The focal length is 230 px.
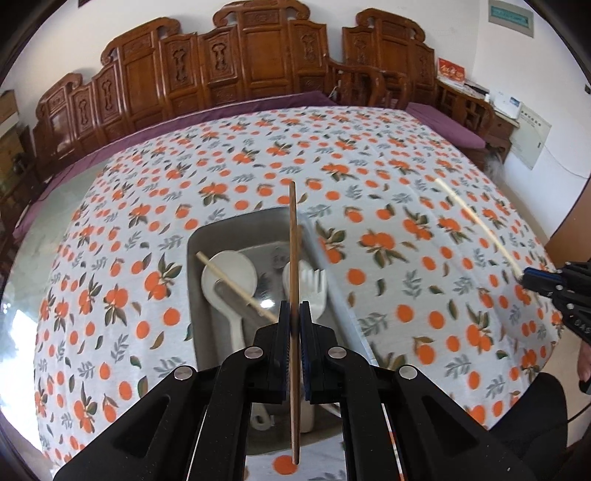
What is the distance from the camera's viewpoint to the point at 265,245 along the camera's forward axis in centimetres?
26.3

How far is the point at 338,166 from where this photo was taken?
375 millimetres

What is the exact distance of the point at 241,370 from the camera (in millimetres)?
65

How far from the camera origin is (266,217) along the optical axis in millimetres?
233

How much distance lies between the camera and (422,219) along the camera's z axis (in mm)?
297

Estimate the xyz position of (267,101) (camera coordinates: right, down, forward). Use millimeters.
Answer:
(-141, -756, 961)

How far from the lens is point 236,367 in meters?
0.066

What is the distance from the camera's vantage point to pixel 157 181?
37.2cm

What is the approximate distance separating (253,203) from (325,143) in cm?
22.6

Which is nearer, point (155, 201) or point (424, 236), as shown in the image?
point (424, 236)

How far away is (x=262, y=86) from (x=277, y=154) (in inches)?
36.33

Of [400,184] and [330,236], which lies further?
[400,184]

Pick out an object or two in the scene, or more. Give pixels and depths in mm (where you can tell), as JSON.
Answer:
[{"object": "white fork", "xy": [314, 286], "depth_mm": 213}, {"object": "dark wooden chopstick", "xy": [293, 236]}, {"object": "metal tray", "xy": [192, 259], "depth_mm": 204}, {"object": "white spoon", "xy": [229, 276], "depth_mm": 219}]

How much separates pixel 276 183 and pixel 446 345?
0.322 metres

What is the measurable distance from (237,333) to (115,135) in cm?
146.5

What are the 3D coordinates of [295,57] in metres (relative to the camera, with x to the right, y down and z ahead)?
(0.000, -1.056, 0.903)

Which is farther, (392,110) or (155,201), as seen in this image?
(392,110)

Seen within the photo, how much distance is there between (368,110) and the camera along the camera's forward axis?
23.51 inches
